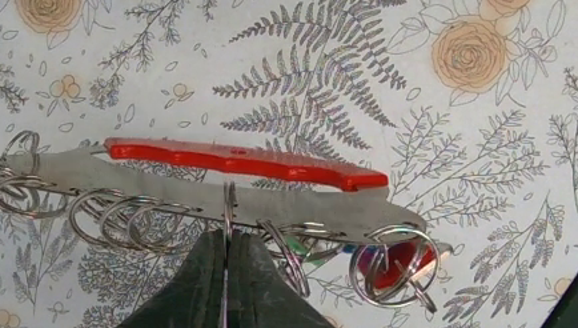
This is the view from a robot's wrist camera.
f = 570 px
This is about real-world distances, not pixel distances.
So how far is the point at 436,36 from the point at 444,314? 0.154 m
What's the range from the camera to the point at 489,190? 0.324 m
How far are the point at 209,99 and the point at 489,190 from each other? 0.163 m
Not the pixel distance, the real one: how far is the point at 201,148 from the point at 115,308? 0.110 m
Give me the range from the camera to the point at 444,314. 0.328 m
